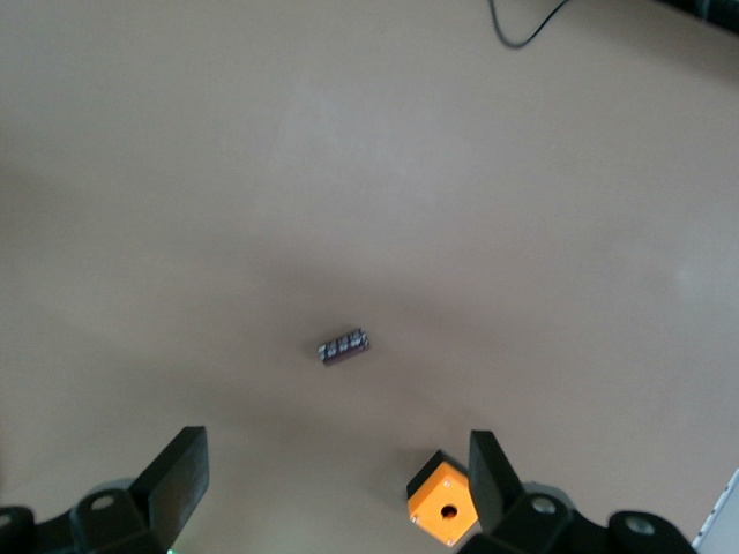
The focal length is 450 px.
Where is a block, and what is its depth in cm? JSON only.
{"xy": [440, 499], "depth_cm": 56.6}
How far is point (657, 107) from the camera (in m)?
0.55
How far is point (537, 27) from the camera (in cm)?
53.0
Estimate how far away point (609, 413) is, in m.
0.62
